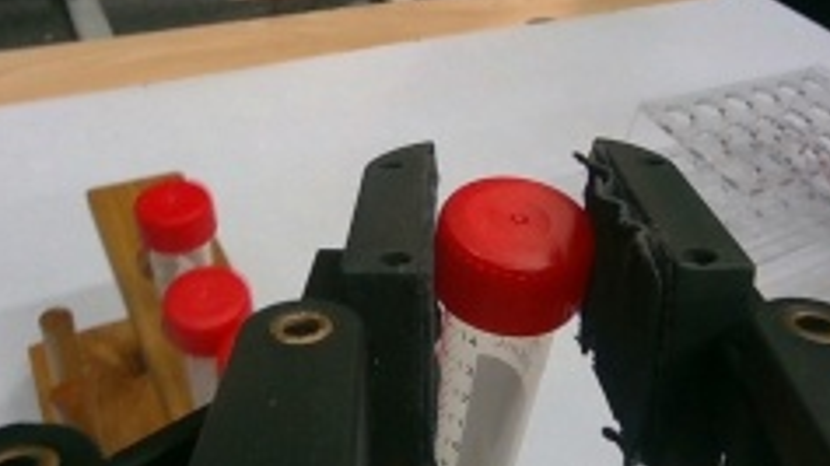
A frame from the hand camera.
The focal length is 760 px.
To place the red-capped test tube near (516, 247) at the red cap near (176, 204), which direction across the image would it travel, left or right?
Left
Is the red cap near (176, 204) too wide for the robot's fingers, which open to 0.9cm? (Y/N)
Y
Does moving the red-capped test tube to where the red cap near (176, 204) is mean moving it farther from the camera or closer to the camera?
Farther
